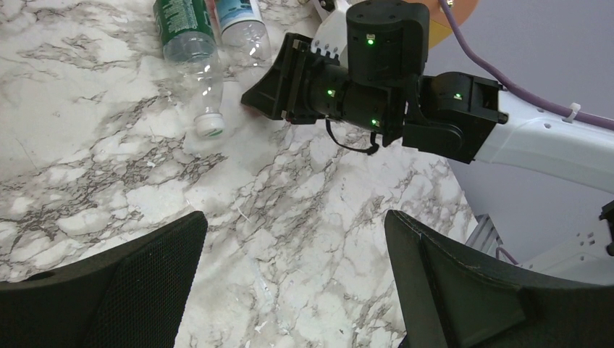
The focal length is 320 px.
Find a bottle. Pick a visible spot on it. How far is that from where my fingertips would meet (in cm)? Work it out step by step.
Where the fingertips would meet: pixel (294, 217), depth: about 14.9 cm
Bottle: pixel (182, 14), depth: about 35.1 cm
Forward = object depth - fingertip depth = 35.1 - 14.9 = 20.2 cm
Right of the fingertips: about -13.7 cm
Down from the fingertips: about -20.2 cm
Straight-line distance = sqrt(forward^2 + right^2 + down^2) = sqrt(20.2^2 + (-13.7)^2 + (-20.2)^2) = 31.7 cm
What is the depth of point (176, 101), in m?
0.38
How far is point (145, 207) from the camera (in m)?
0.33
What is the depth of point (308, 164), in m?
0.49
